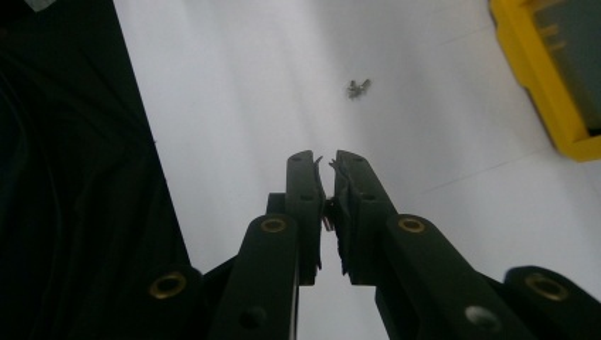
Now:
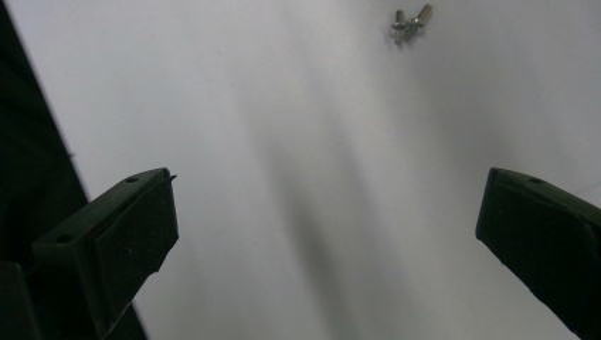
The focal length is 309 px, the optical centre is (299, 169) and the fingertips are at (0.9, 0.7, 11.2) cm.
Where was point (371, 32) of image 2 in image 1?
[337, 90]
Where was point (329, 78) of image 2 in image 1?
[312, 112]
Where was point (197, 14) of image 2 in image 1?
[240, 70]
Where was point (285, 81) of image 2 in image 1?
[287, 112]
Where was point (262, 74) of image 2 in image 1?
[274, 107]
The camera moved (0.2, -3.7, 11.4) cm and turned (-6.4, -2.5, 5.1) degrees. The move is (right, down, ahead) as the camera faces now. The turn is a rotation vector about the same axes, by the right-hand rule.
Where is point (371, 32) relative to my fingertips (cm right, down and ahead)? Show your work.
Same point in image 1: (337, 90)
Lens distortion: small
With the camera's turn undone = (337, 90) rotated by (6.4, 2.5, -5.1) degrees = (343, 48)
Disparity in x = 343 − 371 = -28 px
Pixels from centre = 343 − 299 = 44 px
Depth = (focal length × move right − pixels from centre × move ahead) / disparity = (309 × 0.2 − 44 × 11.4) / (-28) = (61.8 − 501.6) / (-28) = -439.8 / (-28) = 15.7 cm
Right of the camera = (x − centre x) × depth / focal length = (371 − 299) × 15.7 / 309 = 3.7 cm
Down from the camera = (y − centre y) × depth / focal length = (32 − 169) × 15.7 / 309 = -7.0 cm
From the fingertips = (right, down, depth) − fingertips = (3.7, -7.0, 15.7) − (0.9, 0.7, 11.2) = (2.8, -7.7, 4.5) cm
Would closing now pinch that exact spot? no
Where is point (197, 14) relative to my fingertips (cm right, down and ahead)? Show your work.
Same point in image 1: (240, 70)
Lens distortion: small
With the camera's turn undone = (240, 70) rotated by (6.4, 2.5, -5.1) degrees = (241, 37)
Disparity in x = 241 − 197 = 44 px
Pixels from centre = 241 − 299 = -58 px
Depth = (focal length × move right − pixels from centre × move ahead) / disparity = (309 × 0.2 − (-58) × 11.4) / 44 = (61.8 − (-661.2)) / 44 = 723 / 44 = 16.4 cm
Right of the camera = (x − centre x) × depth / focal length = (197 − 299) × 16.4 / 309 = -5.4 cm
Down from the camera = (y − centre y) × depth / focal length = (14 − 169) × 16.4 / 309 = -8.2 cm
From the fingertips = (right, down, depth) − fingertips = (-5.4, -8.2, 16.4) − (0.9, 0.7, 11.2) = (-6.3, -8.9, 5.2) cm
Would closing now pinch that exact spot? no
